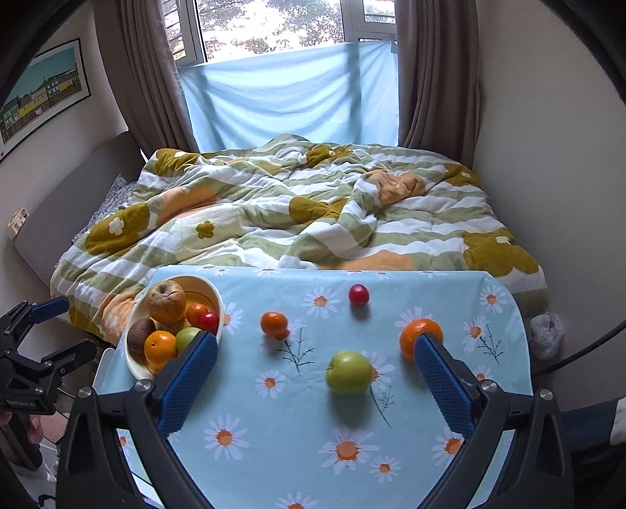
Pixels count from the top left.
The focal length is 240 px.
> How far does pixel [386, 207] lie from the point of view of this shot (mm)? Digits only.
802
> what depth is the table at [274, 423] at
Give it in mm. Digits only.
252
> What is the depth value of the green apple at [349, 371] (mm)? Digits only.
245
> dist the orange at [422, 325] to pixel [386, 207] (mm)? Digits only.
615
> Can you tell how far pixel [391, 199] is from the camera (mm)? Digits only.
796
